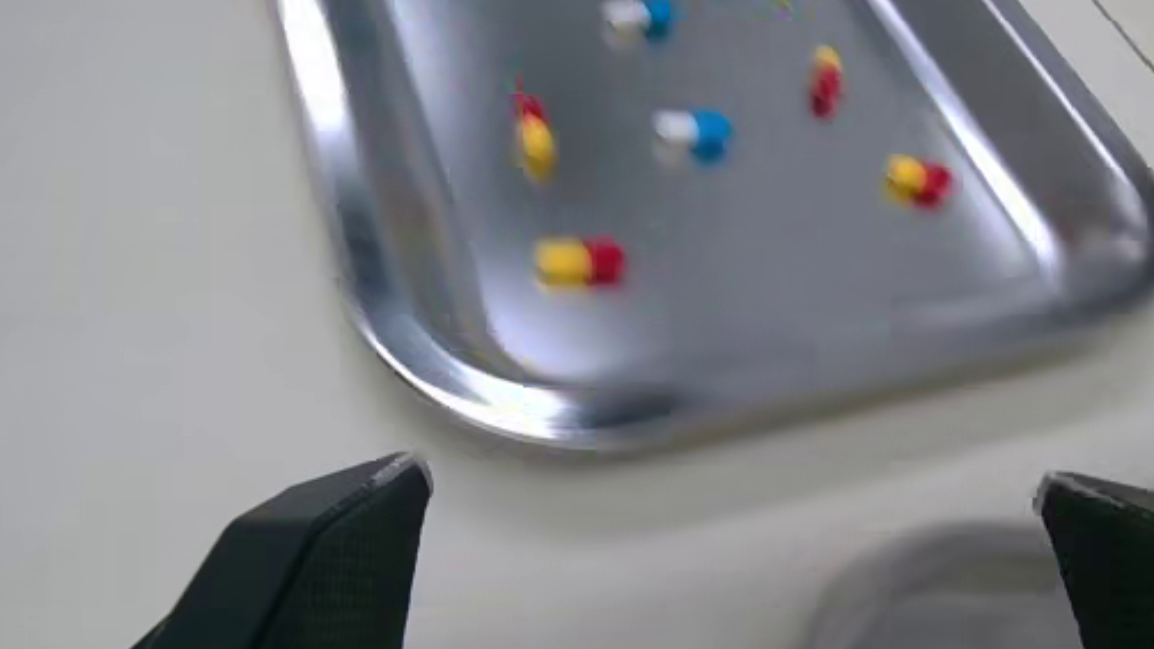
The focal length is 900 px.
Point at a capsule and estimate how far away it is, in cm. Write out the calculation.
Pixel: (570, 262)
Edges: (537, 262), (622, 262)
Apparent span = 622 - 537 = 85 px
Physical span ≈ 2.0 cm
Depth = focal length * physical span / apparent span = 900 * 2.0 / 85 = 21.2 cm
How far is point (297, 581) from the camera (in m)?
0.07
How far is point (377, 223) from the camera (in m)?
0.18
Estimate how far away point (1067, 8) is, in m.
0.31
